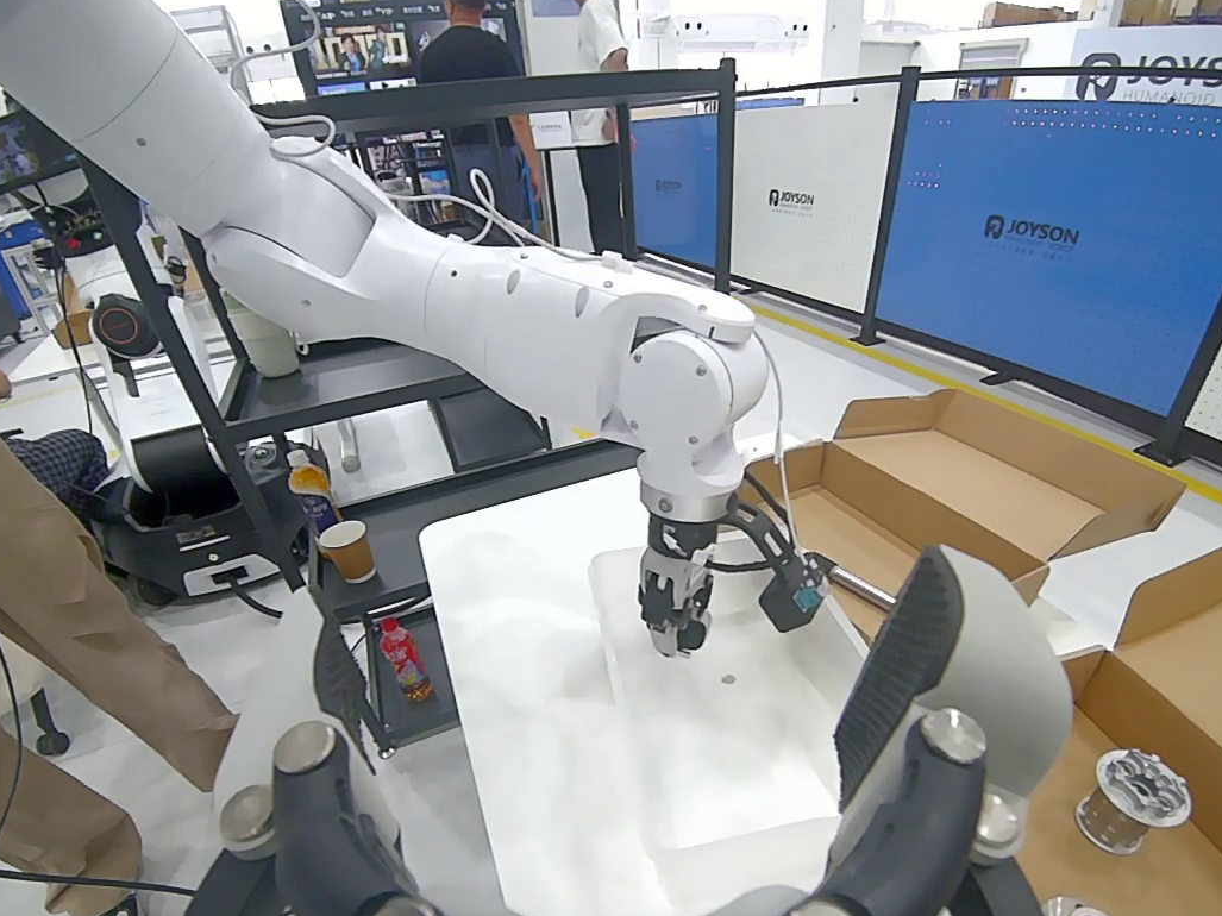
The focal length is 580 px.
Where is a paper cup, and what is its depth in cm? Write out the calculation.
Location: (346, 543)
Opposite edges: (339, 522), (352, 581)
Span in pixels = sqrt((352 - 339)**2 + (581 - 522)**2) = 60 px
Actual span ~ 11.7 cm
Depth = focal length * actual span / span in pixels = 580 * 11.7 / 60 = 113.1 cm
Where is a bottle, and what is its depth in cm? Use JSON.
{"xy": [399, 647], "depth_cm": 117.2}
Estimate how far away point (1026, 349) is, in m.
2.219
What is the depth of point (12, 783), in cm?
75.7
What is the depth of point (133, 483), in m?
1.510
